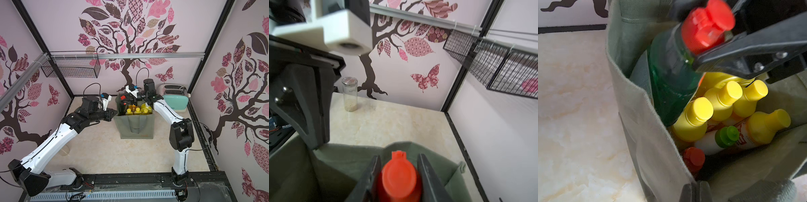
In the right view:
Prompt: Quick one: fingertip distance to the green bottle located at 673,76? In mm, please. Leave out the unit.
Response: 82

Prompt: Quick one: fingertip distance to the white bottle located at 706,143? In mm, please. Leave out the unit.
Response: 168

